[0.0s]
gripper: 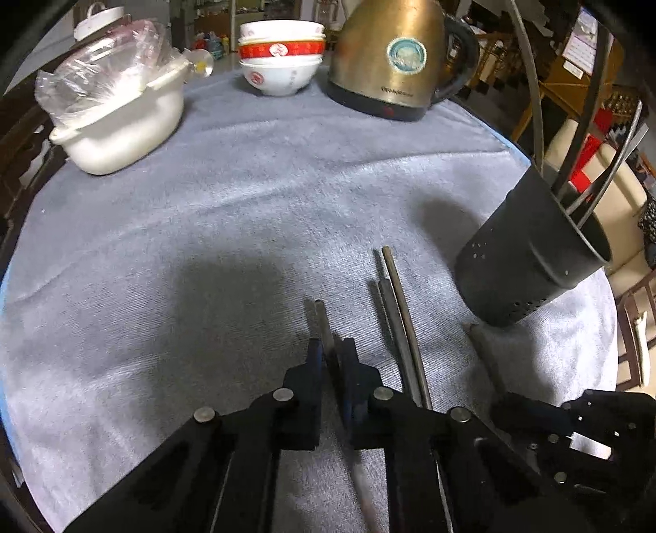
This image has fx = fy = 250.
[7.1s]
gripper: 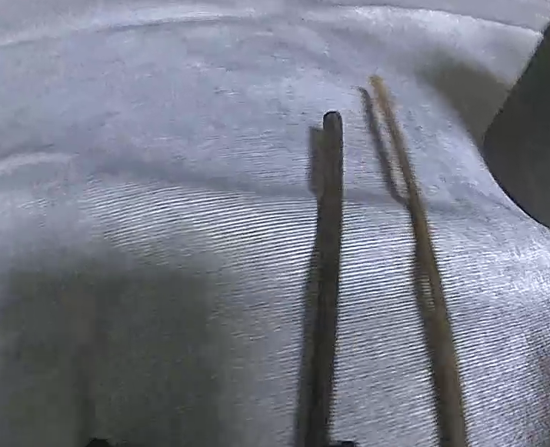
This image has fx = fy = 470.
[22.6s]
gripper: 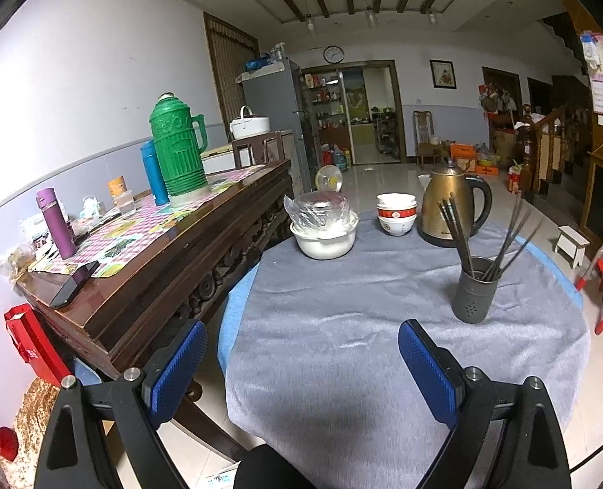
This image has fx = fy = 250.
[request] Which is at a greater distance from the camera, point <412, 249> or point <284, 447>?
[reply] The more distant is point <412, 249>.
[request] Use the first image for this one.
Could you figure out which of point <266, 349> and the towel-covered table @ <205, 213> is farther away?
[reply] The towel-covered table @ <205, 213> is further away.
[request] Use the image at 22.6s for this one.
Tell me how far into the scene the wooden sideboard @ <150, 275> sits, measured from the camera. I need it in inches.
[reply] Somewhere near 13.7 inches.
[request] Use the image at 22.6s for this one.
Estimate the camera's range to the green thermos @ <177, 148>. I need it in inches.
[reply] Approximately 22.3 inches.
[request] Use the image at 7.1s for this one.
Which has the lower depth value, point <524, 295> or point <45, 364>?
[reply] The closer one is point <45, 364>.
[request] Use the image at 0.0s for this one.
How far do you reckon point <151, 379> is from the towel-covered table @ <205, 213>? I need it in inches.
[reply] Looks like 4.5 inches.
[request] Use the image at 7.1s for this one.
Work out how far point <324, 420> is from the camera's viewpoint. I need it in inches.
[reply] Approximately 4.6 inches.
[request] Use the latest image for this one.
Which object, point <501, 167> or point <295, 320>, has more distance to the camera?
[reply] The farther one is point <501, 167>.
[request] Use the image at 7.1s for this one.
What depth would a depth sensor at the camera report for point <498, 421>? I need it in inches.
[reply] It's 4.9 inches away.
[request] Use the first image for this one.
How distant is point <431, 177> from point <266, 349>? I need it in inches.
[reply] My estimate is 7.9 inches.
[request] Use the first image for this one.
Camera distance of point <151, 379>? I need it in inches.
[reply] Maybe 4.0 inches.
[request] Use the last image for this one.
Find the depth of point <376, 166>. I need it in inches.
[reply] Its depth is about 164.5 inches.
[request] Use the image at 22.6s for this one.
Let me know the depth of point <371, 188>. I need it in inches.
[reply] I'd say 121.4 inches.
